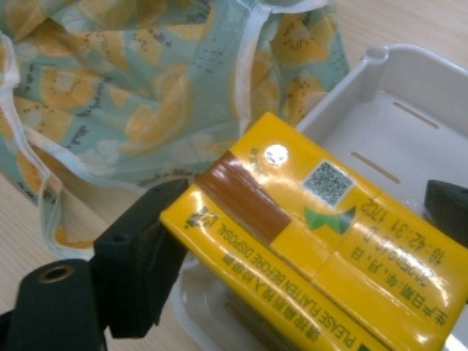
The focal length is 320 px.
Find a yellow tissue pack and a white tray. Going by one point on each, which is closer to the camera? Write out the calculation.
Yellow tissue pack: at (344, 268), depth ≈ 5.8 cm
White tray: at (414, 120), depth ≈ 22.3 cm
Depths: 5.8 < 22.3
Closer: yellow tissue pack
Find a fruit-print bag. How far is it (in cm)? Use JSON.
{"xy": [120, 87], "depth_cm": 22.7}
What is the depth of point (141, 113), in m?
0.220
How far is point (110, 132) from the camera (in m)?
0.190
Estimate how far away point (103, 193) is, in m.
0.199
